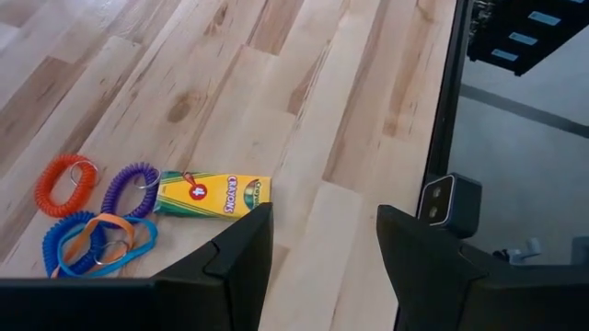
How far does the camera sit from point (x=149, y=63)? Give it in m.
0.314 metres
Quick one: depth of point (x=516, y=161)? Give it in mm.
1363 millimetres
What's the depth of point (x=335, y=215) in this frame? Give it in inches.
10.8 inches
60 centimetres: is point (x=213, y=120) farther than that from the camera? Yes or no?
No
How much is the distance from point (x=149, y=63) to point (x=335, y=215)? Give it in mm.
249 millimetres
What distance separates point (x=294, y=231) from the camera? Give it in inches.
10.5 inches
